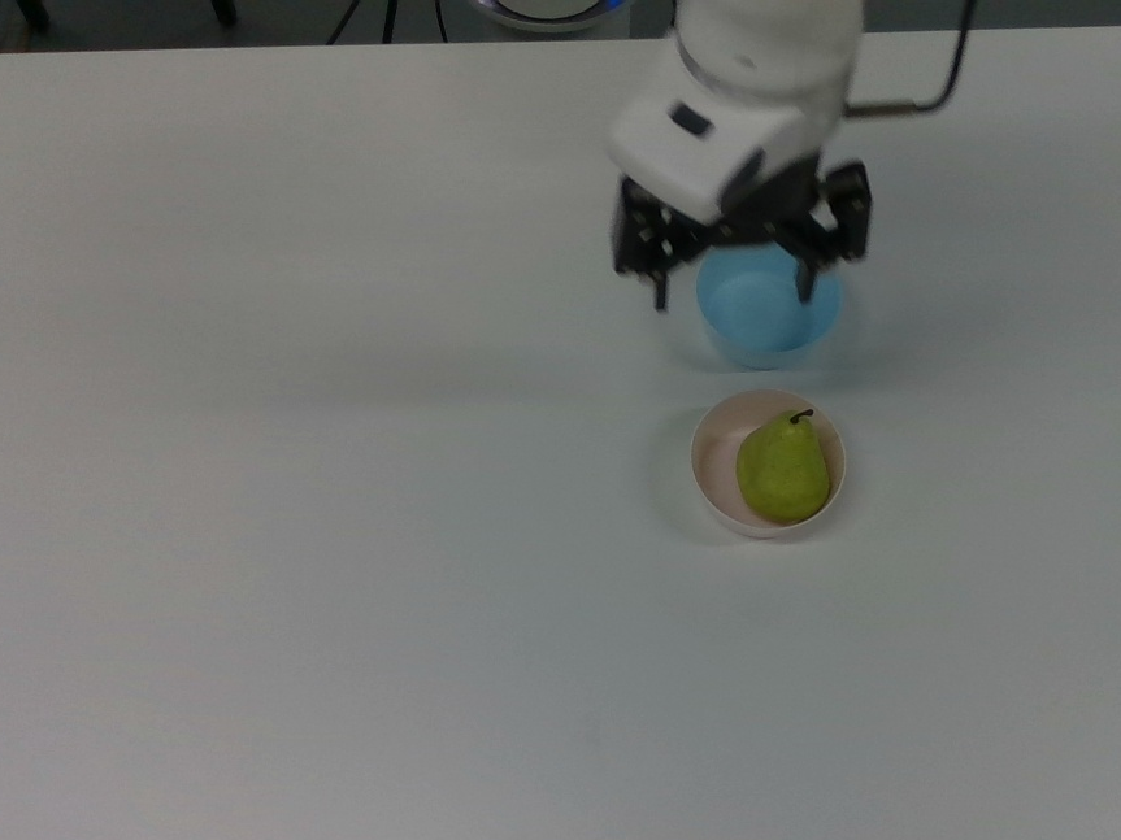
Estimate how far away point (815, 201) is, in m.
0.654
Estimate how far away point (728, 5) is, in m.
0.500
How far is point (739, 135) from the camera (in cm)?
53.7
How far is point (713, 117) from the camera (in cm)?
54.0
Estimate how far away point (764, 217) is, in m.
0.620
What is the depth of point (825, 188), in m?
0.656
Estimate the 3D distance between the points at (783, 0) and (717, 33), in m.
0.041
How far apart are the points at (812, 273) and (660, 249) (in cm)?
9.5
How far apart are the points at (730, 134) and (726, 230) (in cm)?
12.0
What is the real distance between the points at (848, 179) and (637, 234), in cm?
12.4
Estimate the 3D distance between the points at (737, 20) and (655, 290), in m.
0.236
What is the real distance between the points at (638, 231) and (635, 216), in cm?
1.5
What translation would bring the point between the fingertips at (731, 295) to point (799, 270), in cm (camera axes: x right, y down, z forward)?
4.2, -1.4, -0.9
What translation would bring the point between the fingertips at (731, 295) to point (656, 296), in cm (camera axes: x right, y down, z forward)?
-4.9, 0.3, -1.6
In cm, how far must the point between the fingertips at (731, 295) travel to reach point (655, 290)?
5.4
